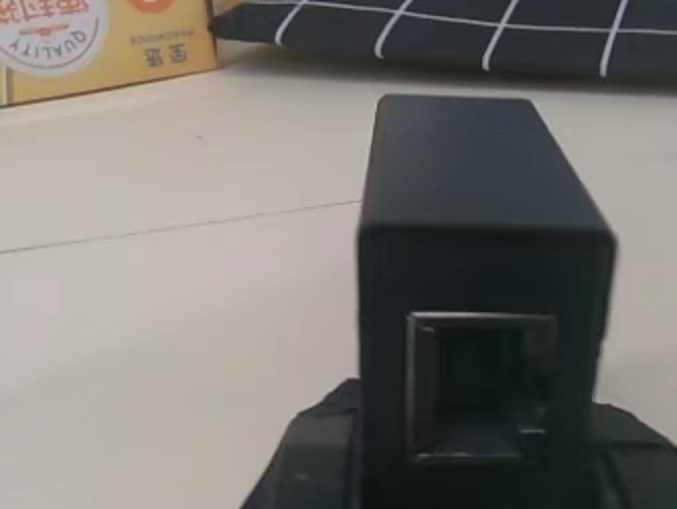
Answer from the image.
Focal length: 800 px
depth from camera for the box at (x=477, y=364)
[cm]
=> 6.7 centimeters
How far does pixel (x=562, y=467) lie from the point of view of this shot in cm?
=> 6.8 centimeters
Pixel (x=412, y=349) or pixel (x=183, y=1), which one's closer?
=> pixel (x=412, y=349)
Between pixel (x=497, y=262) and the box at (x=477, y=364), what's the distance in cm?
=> 0.9 centimeters
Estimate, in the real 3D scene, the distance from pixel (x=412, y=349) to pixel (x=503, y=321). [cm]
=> 0.8 centimeters
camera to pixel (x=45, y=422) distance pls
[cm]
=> 14.3 centimeters
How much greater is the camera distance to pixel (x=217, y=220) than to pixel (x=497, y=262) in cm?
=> 14.7 centimeters
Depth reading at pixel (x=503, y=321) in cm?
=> 6.6 centimeters
